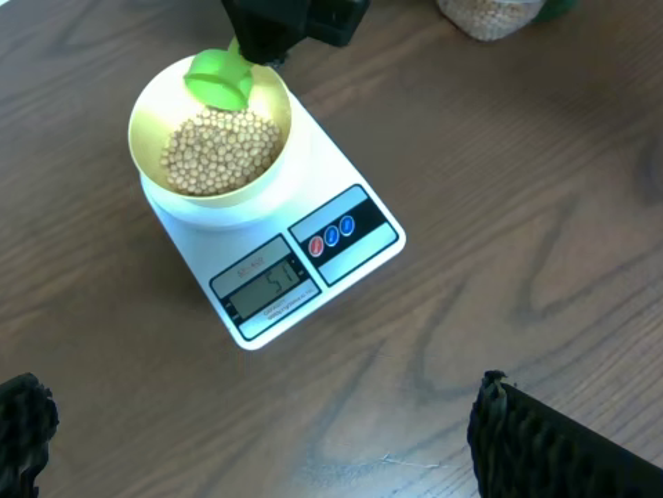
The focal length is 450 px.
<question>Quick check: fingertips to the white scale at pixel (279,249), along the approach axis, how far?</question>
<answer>23.7 centimeters</answer>
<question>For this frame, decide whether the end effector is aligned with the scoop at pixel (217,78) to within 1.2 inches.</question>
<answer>No</answer>
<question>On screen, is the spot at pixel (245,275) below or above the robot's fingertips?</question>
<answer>Above</answer>
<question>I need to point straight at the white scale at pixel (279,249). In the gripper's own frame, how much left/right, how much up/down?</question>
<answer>1.0 centimeters right / 7.8 centimeters down</answer>
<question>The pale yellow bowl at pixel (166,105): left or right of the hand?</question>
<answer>Left</answer>
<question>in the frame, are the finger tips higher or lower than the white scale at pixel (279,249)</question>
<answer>Lower</answer>
